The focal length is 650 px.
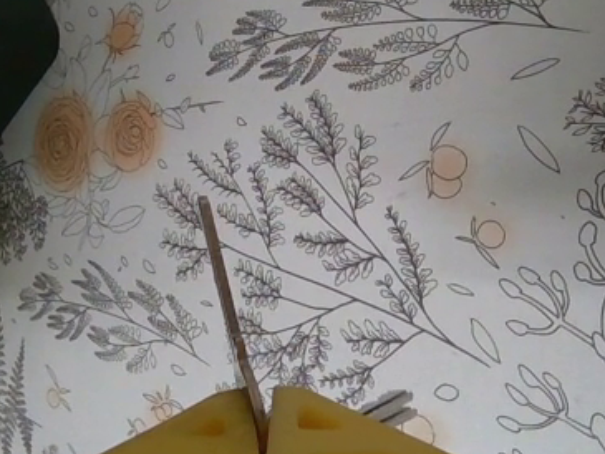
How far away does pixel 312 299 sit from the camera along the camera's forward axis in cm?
19.0

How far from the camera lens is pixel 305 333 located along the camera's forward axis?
0.631ft

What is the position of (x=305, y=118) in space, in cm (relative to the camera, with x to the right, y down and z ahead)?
(0.1, -3.2, 18.9)

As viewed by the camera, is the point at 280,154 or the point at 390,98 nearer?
the point at 390,98

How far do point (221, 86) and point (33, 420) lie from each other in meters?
0.168

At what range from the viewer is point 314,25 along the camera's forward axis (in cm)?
18.5

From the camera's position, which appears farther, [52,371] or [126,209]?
[52,371]

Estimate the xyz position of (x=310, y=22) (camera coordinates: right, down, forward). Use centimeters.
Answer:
(0.2, -6.0, 18.6)

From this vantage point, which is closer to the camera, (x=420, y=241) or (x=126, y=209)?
(x=420, y=241)

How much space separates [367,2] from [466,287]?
0.080 m

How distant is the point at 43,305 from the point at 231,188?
0.113 meters

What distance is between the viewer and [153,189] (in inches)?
8.87

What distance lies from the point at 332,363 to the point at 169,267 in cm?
6.9

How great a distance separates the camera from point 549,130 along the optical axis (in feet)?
0.497

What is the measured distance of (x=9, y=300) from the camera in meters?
0.280

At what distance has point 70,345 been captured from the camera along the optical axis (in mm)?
256

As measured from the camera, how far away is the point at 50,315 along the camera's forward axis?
0.863 ft

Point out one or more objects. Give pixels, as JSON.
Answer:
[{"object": "key", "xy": [226, 294]}]
